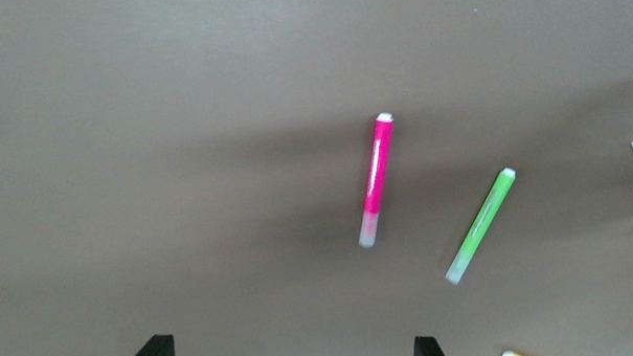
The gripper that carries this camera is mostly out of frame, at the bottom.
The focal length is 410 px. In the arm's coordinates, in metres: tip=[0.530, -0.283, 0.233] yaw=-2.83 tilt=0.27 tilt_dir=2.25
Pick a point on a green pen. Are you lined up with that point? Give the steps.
Green pen: pixel (504, 179)
Going straight down, the gripper lands at: (284, 174)
Error right in the image ≈ 0.220 m
Error up in the image ≈ -0.014 m
Image right, in the arm's axes = (cos(yaw), sin(yaw)) = (cos(-2.83), sin(-2.83)) = (-0.952, -0.307)
Image up, in the arm's axes = (-sin(yaw), cos(yaw)) = (0.307, -0.952)
Move = error right × image right + error up × image up = 0.220 × (-0.952, -0.307) + (-0.014) × (0.307, -0.952) = (-0.214, -0.054) m
Target = tip + move = (0.530, -0.283) + (-0.214, -0.054) = (0.316, -0.337) m
Distance to move = √((-0.214)² + (-0.054)²) = 0.221 m
Lined up (within 0.02 m)? 0.221 ≥ 0.02, so no
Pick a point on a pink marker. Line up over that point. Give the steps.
Pink marker: pixel (384, 121)
Going straight down, the gripper lands at: (284, 174)
Error right in the image ≈ 0.094 m
Error up in the image ≈ 0.048 m
Image right, in the arm's axes = (cos(yaw), sin(yaw)) = (cos(-2.83), sin(-2.83)) = (-0.952, -0.307)
Image up, in the arm's axes = (-sin(yaw), cos(yaw)) = (0.307, -0.952)
Move = error right × image right + error up × image up = 0.094 × (-0.952, -0.307) + 0.048 × (0.307, -0.952) = (-0.075, -0.075) m
Target = tip + move = (0.530, -0.283) + (-0.075, -0.075) = (0.455, -0.358) m
Distance to move = √((-0.075)² + (-0.075)²) = 0.106 m
Already lined up (within 0.02 m)? 0.106 ≥ 0.02, so no
